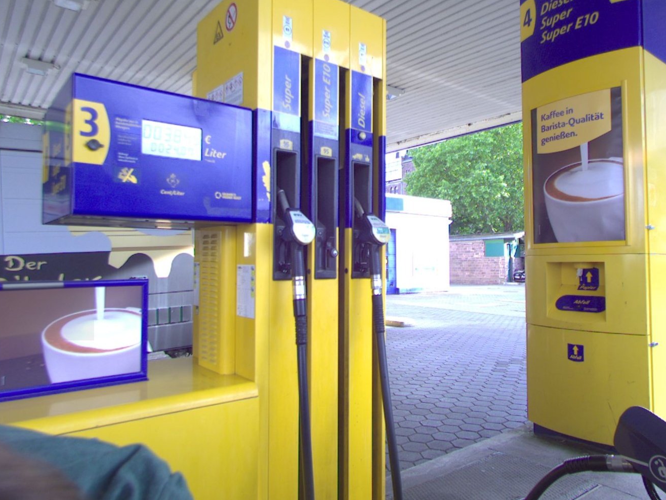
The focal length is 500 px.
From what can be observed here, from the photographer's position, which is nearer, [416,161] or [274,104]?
[274,104]

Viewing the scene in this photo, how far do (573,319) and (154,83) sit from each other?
13.8m

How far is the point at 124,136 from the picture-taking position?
4.07 feet

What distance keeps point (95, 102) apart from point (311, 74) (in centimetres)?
60

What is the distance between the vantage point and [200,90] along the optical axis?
1.34 metres

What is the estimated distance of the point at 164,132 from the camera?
126 cm

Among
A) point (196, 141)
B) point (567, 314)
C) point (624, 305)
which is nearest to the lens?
point (196, 141)

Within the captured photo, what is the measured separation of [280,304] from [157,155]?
1702cm

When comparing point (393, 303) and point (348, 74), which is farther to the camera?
point (393, 303)

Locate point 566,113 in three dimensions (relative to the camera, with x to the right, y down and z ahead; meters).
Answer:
(1.65, -0.93, 3.48)

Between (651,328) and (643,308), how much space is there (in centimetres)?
613

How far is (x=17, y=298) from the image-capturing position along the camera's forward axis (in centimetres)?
460

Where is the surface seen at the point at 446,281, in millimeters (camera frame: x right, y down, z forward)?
(5755, 1562, 25363)

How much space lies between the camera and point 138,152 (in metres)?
1.23

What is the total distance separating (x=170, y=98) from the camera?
1.29 m

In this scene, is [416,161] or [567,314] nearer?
[567,314]

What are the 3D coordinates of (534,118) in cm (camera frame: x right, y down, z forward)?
(152, -95, 371)

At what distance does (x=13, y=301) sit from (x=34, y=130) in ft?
5.00

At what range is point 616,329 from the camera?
11243 millimetres

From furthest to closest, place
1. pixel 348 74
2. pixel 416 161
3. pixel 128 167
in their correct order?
1. pixel 416 161
2. pixel 348 74
3. pixel 128 167

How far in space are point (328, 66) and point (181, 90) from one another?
0.48 metres

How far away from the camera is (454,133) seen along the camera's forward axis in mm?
12784

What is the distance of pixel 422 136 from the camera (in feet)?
44.5
